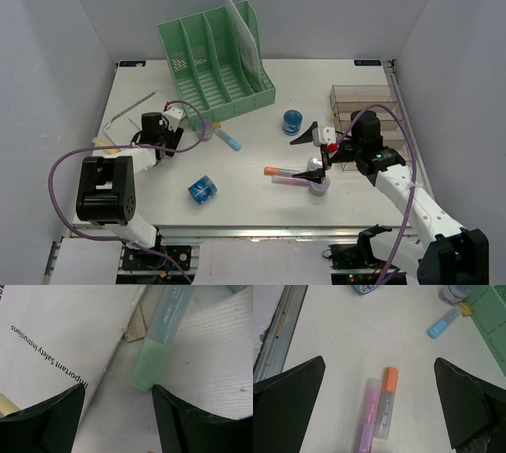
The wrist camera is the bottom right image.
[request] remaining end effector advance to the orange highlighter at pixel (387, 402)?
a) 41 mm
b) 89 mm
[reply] a) 41 mm
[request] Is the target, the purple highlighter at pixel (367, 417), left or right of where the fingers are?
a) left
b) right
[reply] a) left
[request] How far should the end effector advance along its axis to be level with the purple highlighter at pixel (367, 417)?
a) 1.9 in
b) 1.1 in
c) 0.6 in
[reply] c) 0.6 in
